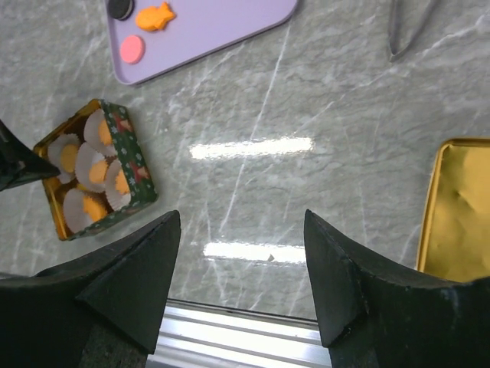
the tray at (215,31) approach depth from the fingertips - 349 millimetres
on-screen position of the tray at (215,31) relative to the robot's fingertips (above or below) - above
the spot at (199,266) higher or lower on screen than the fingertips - lower
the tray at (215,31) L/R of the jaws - left
